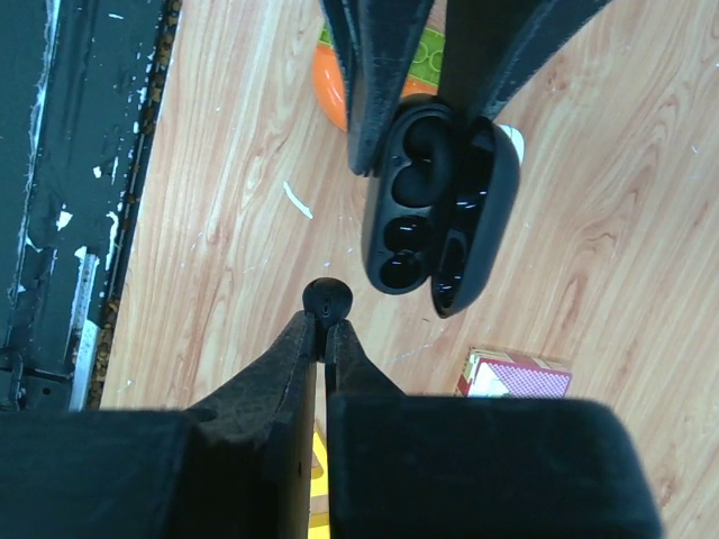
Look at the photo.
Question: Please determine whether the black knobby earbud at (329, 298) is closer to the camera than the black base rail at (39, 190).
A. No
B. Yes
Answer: B

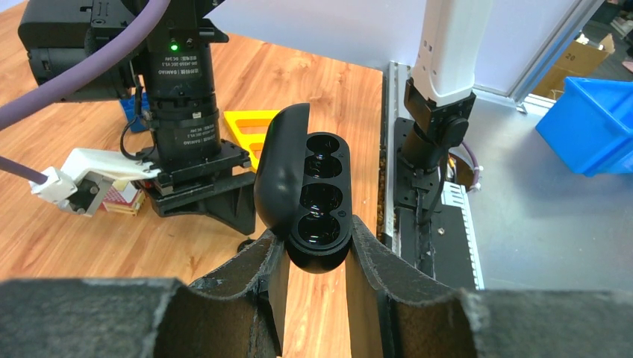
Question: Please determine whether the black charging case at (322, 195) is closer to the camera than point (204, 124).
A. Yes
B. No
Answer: A

